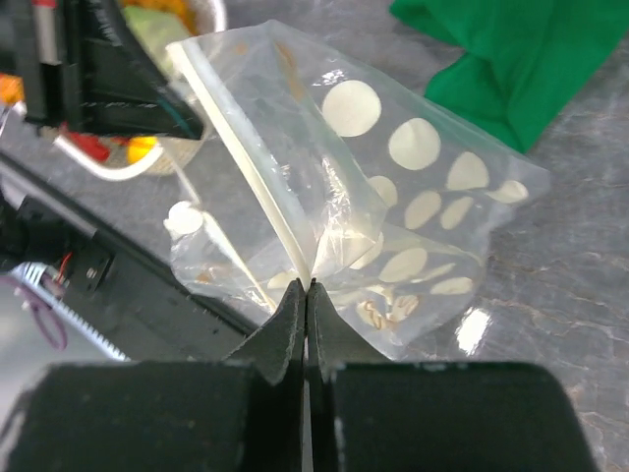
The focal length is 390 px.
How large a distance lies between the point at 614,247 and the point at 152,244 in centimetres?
50.5

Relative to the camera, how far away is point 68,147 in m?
0.446

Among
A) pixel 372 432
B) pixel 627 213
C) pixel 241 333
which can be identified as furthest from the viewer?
pixel 241 333

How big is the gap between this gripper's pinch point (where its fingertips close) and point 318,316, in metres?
0.044

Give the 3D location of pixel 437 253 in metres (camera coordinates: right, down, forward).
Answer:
(0.084, 0.011, 0.257)

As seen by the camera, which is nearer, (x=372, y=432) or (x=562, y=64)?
(x=372, y=432)

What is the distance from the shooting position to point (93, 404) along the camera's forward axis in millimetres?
32

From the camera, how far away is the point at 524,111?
13.37 inches

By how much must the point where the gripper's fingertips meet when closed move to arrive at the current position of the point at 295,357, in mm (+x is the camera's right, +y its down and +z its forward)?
(-2, 4, -70)

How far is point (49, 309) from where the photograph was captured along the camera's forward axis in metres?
0.553

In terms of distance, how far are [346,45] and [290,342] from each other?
0.428 meters

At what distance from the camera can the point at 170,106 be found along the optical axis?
10.27 inches

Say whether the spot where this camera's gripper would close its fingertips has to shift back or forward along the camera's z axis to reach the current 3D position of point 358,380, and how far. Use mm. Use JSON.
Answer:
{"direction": "back", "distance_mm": 116}

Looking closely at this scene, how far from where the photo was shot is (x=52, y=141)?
58.2 cm

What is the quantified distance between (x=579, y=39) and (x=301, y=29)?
28.9 centimetres

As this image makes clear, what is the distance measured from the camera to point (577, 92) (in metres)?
0.356

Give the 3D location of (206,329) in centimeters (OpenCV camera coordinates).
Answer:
(-12.8, 11.2, 46.3)

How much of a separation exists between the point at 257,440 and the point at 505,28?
40.4 cm

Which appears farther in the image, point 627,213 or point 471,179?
point 627,213

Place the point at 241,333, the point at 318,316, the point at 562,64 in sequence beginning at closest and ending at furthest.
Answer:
the point at 318,316
the point at 562,64
the point at 241,333

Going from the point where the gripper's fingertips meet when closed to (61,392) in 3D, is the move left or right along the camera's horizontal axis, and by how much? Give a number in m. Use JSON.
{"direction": "left", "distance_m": 0.020}

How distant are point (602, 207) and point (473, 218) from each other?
6.80 inches

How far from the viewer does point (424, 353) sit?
14.99 inches

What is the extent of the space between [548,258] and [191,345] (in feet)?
1.314

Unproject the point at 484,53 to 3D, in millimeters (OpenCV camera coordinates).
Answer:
(159, -171, 354)

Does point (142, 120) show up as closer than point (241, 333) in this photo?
Yes

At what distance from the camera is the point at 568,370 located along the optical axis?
339mm
